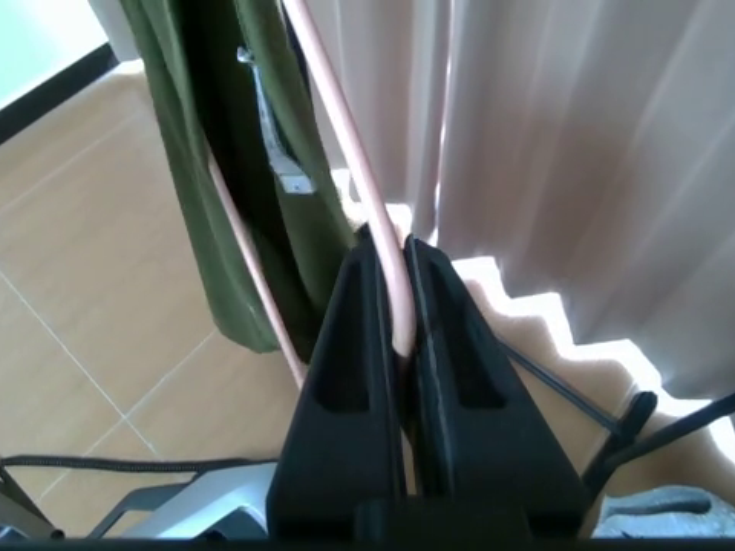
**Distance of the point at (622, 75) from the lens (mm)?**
Looks like 577 mm.

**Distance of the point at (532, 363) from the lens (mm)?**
Looks like 1032 mm.

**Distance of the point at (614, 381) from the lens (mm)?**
Looks like 1005 mm.

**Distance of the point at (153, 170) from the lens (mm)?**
Looks like 1400 mm.

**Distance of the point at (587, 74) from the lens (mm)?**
Looks like 600 mm.

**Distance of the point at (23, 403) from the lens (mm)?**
Looks like 1138 mm.

